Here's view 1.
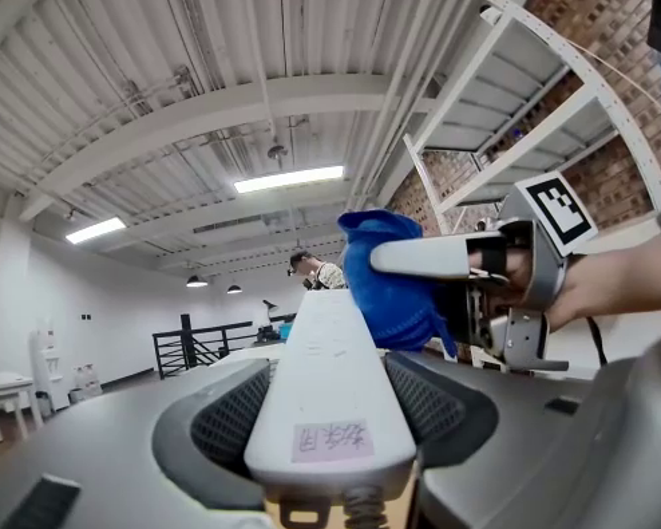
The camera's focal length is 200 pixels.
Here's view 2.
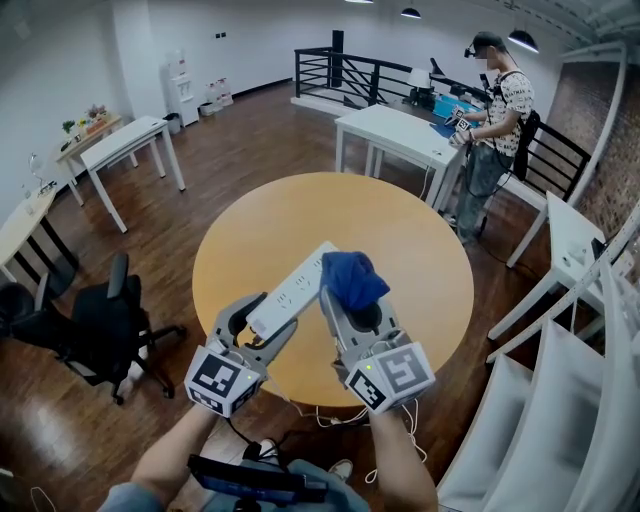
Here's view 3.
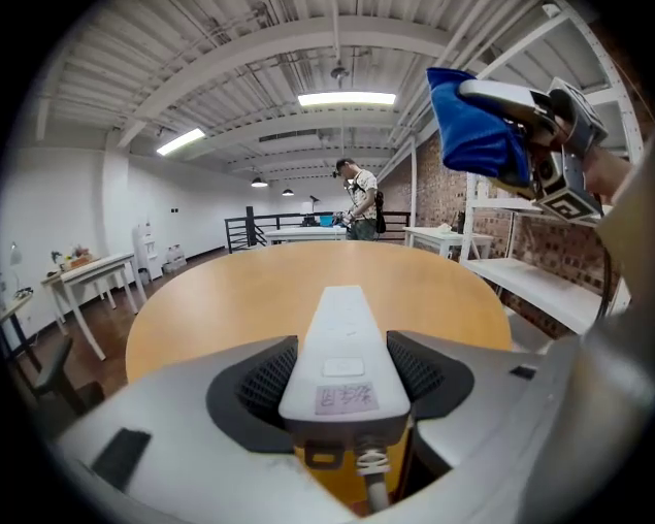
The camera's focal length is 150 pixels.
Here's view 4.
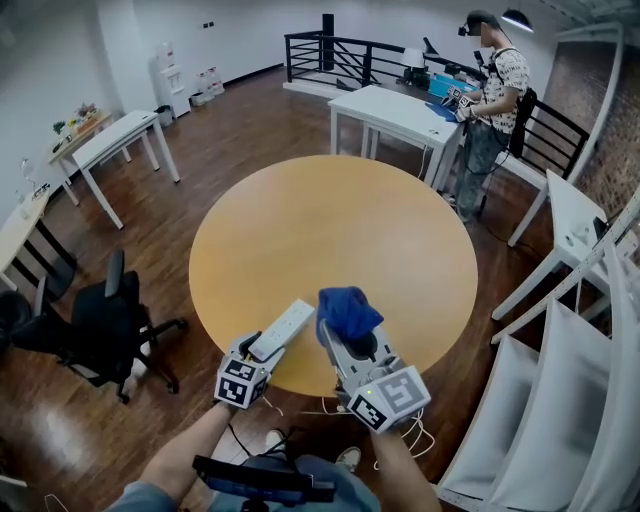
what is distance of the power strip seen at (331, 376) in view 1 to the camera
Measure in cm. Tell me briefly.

Depth: 8.5cm.

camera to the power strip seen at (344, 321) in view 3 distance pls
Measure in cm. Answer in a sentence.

The camera is 10.7cm from the power strip seen at (344, 321) in view 3.

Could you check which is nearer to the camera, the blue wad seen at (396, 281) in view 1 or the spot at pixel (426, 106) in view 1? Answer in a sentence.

The blue wad seen at (396, 281) in view 1 is the nearer one.

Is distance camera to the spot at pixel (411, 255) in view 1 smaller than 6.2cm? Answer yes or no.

no

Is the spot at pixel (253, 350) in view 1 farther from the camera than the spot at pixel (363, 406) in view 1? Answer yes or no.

yes

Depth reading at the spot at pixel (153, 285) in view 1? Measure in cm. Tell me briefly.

365.8cm from the camera.

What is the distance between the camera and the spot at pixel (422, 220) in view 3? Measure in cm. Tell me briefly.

264.0cm, roughly.

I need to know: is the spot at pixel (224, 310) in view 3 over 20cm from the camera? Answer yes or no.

yes

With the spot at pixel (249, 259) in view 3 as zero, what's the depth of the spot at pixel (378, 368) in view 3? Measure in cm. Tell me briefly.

Approximately -56.1cm.

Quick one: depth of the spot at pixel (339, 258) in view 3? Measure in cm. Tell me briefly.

About 60.2cm from the camera.

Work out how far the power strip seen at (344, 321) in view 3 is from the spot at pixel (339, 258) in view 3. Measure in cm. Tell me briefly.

About 50.0cm apart.

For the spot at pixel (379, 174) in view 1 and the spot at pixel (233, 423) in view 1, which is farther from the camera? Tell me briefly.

The spot at pixel (379, 174) in view 1, it's more distant.

